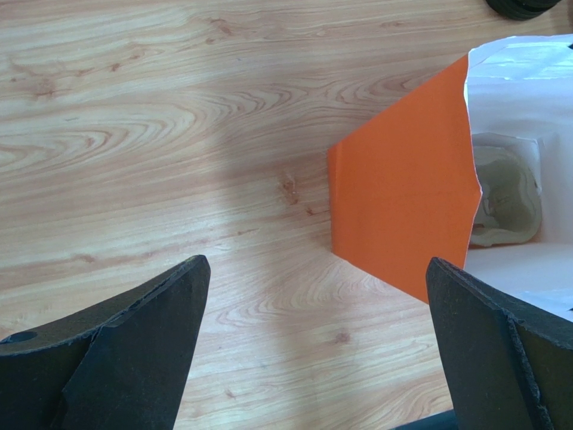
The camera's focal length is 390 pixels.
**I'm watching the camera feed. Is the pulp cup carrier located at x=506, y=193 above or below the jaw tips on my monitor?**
Above

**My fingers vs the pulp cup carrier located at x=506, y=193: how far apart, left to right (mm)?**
Right: 202 mm

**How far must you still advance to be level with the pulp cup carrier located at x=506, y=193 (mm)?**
~211 mm

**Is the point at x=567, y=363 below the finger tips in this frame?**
Yes

